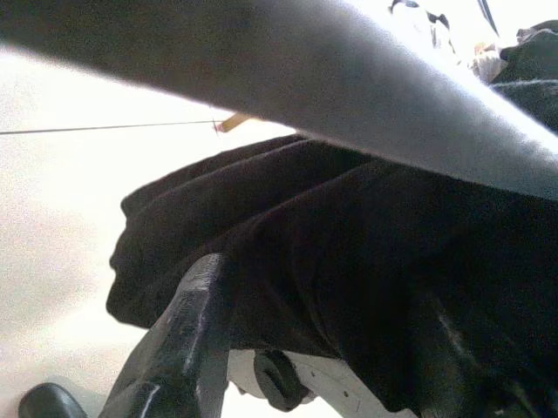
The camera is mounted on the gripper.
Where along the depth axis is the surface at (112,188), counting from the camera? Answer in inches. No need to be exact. about 26in
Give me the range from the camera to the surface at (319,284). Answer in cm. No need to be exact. about 10cm
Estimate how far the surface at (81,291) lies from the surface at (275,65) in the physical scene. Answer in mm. about 671mm
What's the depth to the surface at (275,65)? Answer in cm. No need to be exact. about 5cm
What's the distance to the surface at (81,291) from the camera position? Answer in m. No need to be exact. about 0.60m
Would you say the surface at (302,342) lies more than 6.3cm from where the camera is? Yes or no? yes
